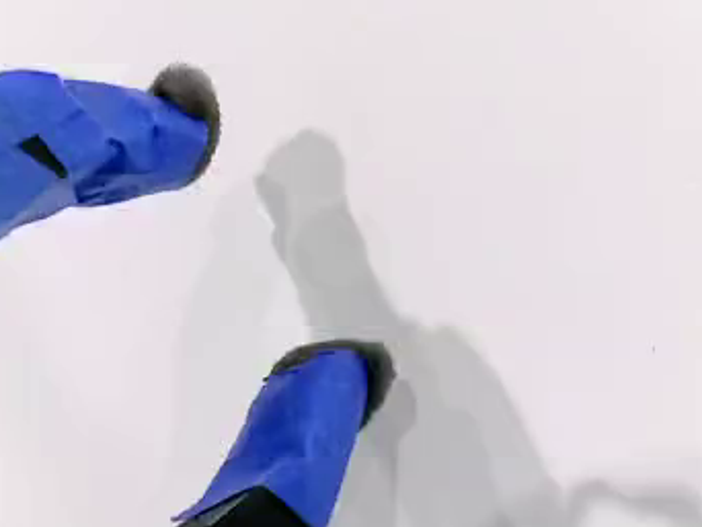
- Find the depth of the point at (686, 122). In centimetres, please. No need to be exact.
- About 12 cm.
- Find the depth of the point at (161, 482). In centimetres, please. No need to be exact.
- About 21 cm.
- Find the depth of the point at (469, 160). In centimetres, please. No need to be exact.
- About 15 cm.
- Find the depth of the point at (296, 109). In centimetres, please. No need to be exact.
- About 17 cm.
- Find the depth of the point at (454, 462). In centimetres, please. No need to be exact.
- About 16 cm.
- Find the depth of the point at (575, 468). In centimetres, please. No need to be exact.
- About 14 cm.
